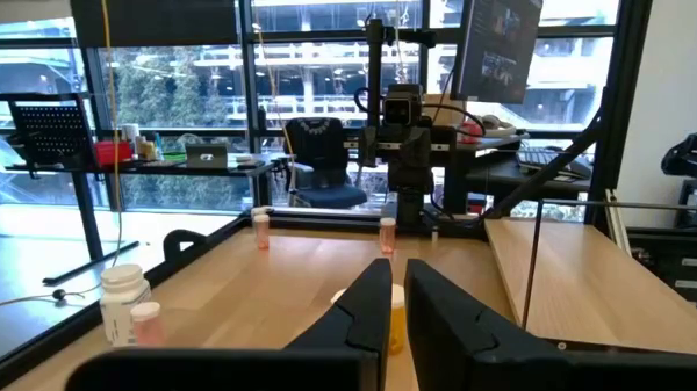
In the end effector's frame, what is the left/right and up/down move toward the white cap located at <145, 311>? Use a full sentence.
In the end effector's frame, pointing the fingers straight at the white cap located at <145, 311> calls for a shift of 23.1 cm to the left and 16.6 cm down.

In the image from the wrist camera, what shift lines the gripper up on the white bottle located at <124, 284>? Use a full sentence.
To line the gripper up with the white bottle located at <124, 284>, it should move 26.9 cm to the left and 15.5 cm down.

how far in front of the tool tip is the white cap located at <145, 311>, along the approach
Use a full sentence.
The white cap located at <145, 311> lies ahead of the gripper tips, along the gripper axis, by 22.1 cm.

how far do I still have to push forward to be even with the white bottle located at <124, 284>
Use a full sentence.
The approach depth from the fingertips to the white bottle located at <124, 284> is about 25.4 cm.

